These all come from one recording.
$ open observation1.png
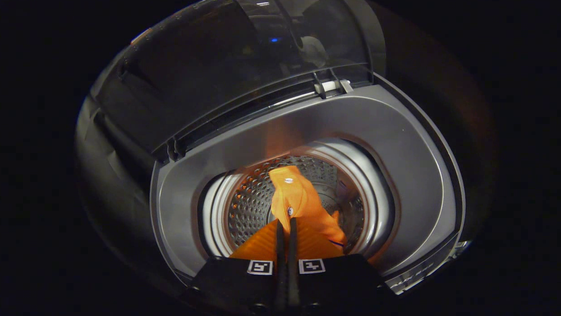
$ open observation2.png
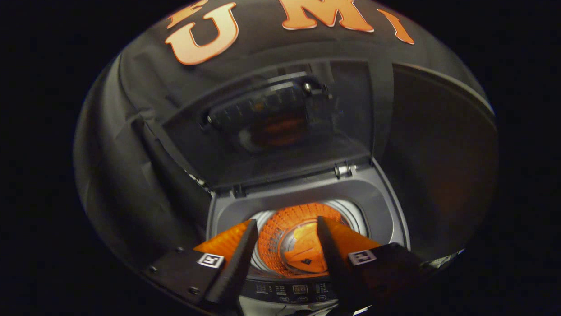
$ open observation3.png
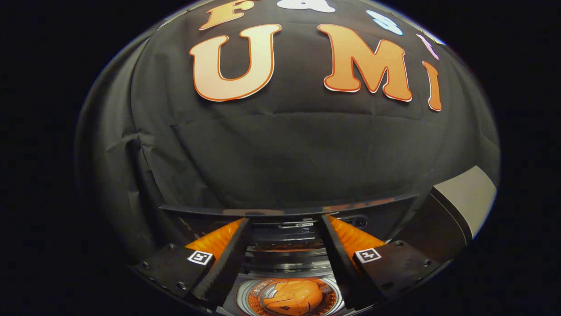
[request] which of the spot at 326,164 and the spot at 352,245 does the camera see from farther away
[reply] spot at 326,164
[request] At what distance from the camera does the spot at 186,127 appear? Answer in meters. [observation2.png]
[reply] 0.218
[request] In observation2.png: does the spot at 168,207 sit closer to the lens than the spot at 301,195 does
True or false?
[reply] false
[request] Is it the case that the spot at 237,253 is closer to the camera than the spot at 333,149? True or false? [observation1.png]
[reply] true
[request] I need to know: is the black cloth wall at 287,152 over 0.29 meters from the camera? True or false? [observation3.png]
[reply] true
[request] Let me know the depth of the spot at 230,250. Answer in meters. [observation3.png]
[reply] 0.083
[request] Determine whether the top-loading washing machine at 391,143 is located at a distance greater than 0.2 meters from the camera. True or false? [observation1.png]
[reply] false
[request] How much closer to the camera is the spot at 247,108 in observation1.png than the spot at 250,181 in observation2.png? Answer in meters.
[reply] 0.138
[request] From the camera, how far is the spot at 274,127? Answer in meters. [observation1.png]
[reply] 0.167
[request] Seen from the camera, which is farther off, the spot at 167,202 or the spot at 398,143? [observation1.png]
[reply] spot at 167,202
